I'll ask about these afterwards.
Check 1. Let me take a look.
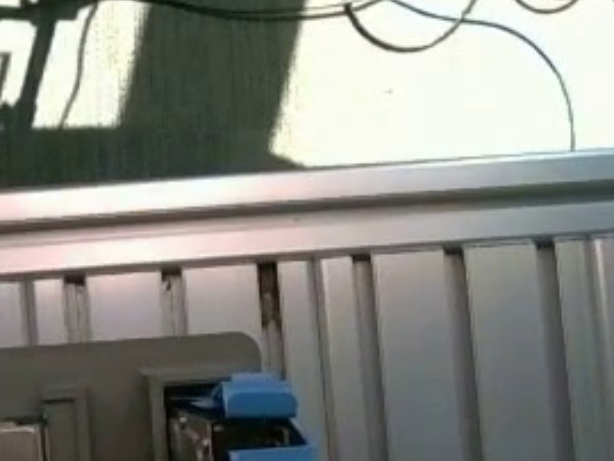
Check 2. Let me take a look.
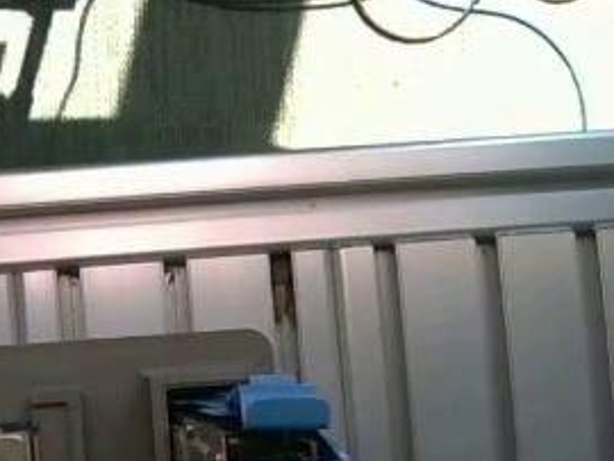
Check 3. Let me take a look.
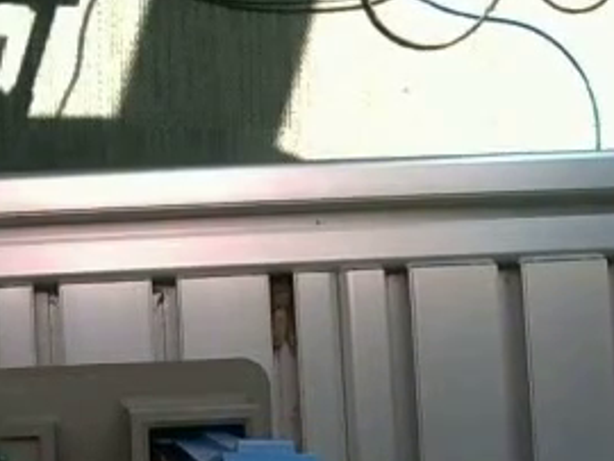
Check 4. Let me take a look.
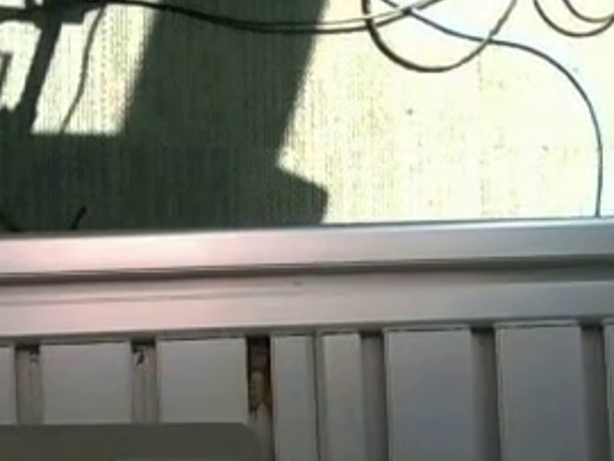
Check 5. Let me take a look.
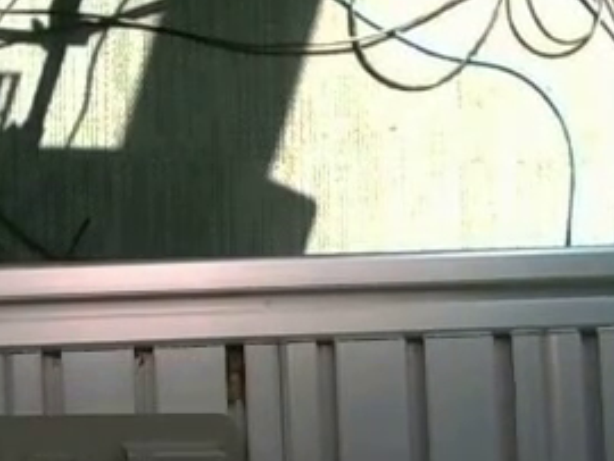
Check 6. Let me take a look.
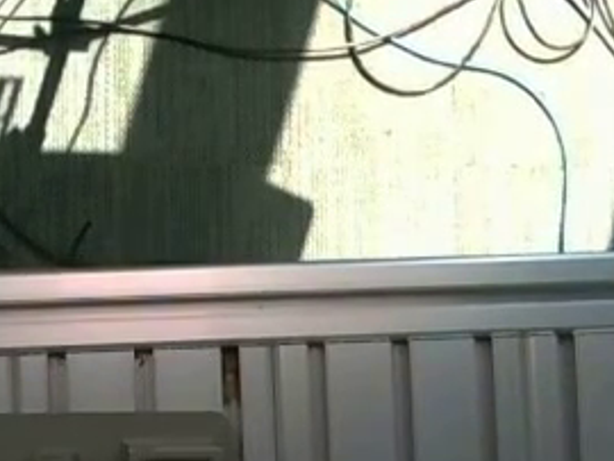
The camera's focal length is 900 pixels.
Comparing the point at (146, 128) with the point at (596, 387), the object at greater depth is the point at (146, 128).
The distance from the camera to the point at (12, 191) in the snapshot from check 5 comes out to 121.1 cm.
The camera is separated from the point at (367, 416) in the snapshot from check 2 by 34.2 cm.
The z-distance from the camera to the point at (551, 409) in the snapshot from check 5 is 41.7 cm.
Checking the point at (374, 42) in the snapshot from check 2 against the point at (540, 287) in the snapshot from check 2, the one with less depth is the point at (540, 287) in the snapshot from check 2.
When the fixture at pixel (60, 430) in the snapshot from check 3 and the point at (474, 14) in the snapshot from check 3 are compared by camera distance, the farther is the point at (474, 14) in the snapshot from check 3.
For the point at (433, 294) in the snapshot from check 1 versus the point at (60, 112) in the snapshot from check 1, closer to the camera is the point at (433, 294) in the snapshot from check 1.
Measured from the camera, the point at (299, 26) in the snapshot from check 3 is 123.0 cm away.
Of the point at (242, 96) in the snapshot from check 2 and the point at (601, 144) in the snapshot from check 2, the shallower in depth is the point at (601, 144) in the snapshot from check 2.
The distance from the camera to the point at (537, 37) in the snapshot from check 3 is 129.4 cm.
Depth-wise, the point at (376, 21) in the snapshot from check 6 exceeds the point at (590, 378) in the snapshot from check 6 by 93.3 cm.
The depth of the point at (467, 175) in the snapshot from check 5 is 134.8 cm.
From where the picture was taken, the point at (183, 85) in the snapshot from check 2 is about 121.9 cm away.
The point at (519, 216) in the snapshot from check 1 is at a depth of 40.3 cm.
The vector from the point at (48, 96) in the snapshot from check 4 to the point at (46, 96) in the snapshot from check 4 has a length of 0.3 cm.
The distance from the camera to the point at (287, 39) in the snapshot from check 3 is 122.4 cm.
